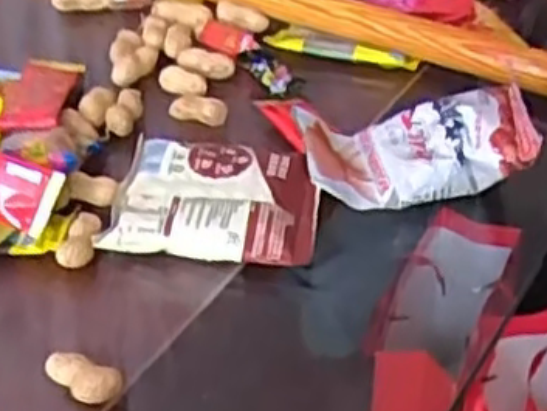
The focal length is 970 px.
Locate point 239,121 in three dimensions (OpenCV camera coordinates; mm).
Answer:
(-19, -48, 575)

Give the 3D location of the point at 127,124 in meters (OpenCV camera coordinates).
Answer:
(-0.082, -0.045, 0.560)

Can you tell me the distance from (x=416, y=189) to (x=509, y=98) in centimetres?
7.4

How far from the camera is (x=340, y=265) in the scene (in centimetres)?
88.3

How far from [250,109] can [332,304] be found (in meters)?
0.358

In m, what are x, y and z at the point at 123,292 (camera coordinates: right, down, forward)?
(-0.074, 0.043, 0.485)

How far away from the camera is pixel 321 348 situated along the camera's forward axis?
0.890 metres

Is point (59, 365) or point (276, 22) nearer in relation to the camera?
point (59, 365)

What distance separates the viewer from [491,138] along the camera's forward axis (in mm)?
488

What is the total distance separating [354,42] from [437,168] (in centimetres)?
14.8

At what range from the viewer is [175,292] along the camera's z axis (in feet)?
1.599

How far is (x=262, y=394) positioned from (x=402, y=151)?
435 mm

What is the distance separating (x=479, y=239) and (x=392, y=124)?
326 millimetres

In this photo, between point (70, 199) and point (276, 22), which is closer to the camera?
point (70, 199)

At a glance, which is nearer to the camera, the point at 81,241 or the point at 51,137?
the point at 81,241

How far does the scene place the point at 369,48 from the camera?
61.1 cm

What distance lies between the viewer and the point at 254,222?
0.479 m

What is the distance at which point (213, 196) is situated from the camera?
19.39 inches

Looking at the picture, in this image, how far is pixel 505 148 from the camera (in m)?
0.487

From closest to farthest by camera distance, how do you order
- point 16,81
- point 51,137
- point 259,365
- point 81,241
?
point 81,241 → point 51,137 → point 16,81 → point 259,365

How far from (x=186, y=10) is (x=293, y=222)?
0.684 ft

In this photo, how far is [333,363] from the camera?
0.892 meters

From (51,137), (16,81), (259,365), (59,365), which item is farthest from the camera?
(259,365)
